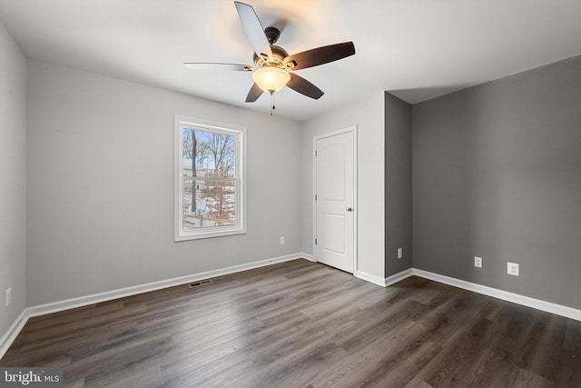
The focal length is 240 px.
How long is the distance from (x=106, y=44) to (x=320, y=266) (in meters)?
3.71

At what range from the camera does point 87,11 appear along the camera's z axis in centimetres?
172

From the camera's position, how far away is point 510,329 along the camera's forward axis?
2113mm

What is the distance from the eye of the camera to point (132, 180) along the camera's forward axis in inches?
111

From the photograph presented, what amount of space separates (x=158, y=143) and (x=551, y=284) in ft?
15.1

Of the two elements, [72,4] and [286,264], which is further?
[286,264]

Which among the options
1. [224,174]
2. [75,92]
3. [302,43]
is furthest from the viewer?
[224,174]

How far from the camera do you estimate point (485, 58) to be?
2.31 metres

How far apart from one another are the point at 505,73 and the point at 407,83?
98 centimetres

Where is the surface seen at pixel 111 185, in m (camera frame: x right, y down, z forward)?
(-2.03, -0.09, 2.70)

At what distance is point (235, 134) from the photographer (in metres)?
3.71

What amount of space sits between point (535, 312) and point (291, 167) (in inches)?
138

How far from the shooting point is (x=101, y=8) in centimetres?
169

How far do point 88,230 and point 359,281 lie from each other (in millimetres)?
3285

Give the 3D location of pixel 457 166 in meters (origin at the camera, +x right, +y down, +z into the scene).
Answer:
(2.17, -0.35, 3.09)

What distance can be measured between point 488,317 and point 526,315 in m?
0.39

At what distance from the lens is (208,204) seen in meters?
3.50

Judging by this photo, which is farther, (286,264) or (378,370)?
(286,264)

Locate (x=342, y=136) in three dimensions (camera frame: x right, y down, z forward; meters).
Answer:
(0.80, -0.88, 3.68)

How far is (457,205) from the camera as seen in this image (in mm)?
3086

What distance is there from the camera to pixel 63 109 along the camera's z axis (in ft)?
8.06

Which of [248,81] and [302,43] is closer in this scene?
[302,43]

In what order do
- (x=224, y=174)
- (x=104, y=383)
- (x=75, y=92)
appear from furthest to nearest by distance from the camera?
(x=224, y=174)
(x=75, y=92)
(x=104, y=383)
